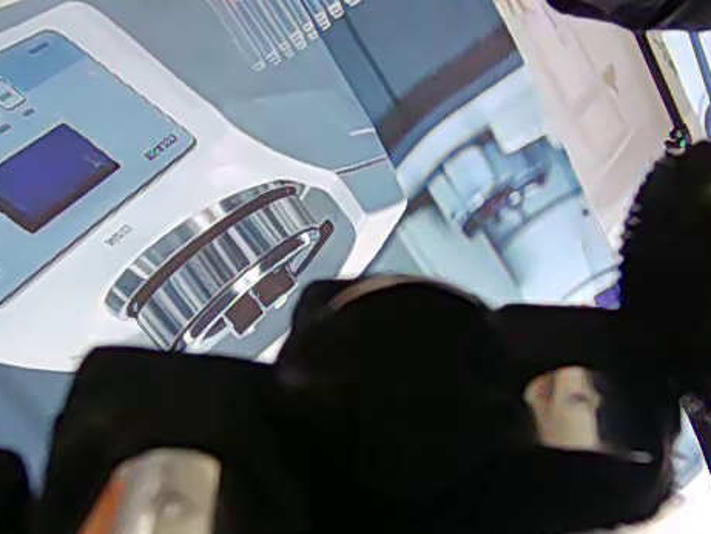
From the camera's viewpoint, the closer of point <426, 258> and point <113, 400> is point <113, 400>.
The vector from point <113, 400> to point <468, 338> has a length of 1.3in.
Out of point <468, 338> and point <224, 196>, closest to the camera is point <468, 338>.
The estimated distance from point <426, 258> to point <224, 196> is 14.3in.
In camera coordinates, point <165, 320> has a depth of 30.9in.
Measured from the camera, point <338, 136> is 44.1in away.
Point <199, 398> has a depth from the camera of 2.8in.
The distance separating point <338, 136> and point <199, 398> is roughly 41.9in.
